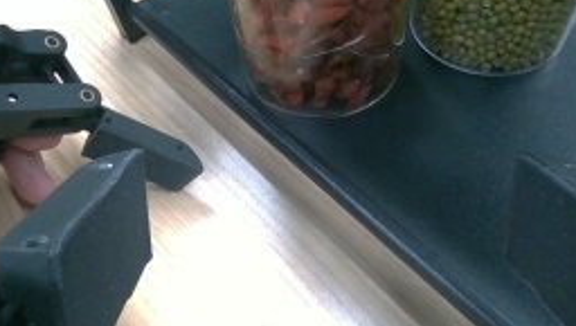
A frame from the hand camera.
pixel of the berry jar	(318, 1)
